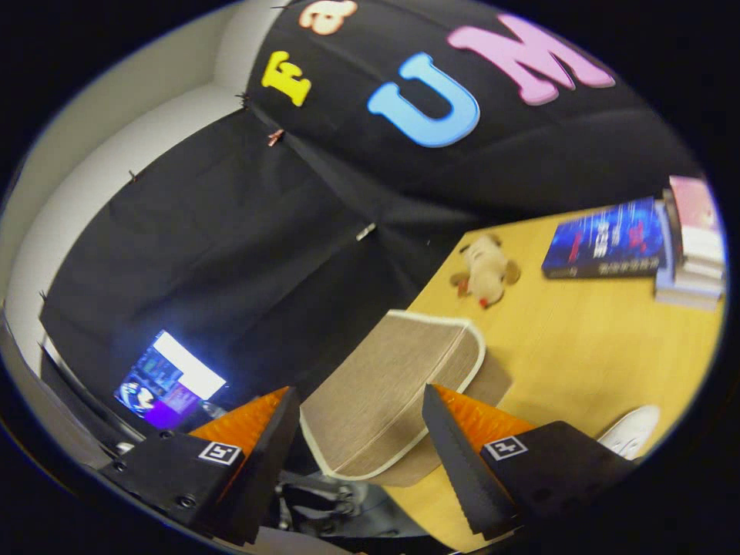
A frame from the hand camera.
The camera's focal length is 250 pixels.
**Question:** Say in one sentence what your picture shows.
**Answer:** It shows a gripper with orange-lined fingers near a brown box on a wooden table, with a plush toy, books and a black cloth backdrop with bright letters.

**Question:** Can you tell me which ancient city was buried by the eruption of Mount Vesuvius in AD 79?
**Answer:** Pompeii was buried by that eruption, along with nearby towns such as Herculaneum.

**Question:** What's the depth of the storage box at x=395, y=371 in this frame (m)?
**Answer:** 0.31

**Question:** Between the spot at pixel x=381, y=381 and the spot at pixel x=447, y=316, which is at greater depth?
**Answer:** spot at pixel x=447, y=316

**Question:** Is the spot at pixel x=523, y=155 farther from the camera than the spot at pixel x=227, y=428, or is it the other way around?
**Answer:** spot at pixel x=523, y=155

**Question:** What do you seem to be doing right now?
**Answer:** I seem to be reaching toward a brown fabric box on the table, perhaps to open or move it.

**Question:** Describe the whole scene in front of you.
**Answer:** A brown fabric box with pale trim sits at the edge of a yellowish wooden table, just beyond my two gripper fingers. A small plush toy, some books and a white shoe-like item are also on the table. Black cloth hangs behind it with colourful letters on it, and a lit screen glows off to the left.

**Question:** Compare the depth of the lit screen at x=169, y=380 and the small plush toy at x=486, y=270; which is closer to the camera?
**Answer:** small plush toy

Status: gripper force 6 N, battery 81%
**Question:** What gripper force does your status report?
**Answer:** The status reports a gripper force of 6 N.

